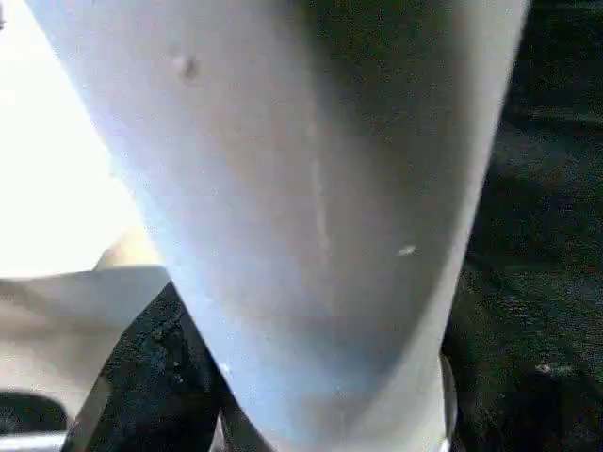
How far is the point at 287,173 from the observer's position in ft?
0.145

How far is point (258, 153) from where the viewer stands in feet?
0.140

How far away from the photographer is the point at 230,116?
0.041 meters

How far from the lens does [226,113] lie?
0.041 m

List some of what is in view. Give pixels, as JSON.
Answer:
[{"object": "tube", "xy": [311, 188]}]

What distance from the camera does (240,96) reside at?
4.0cm
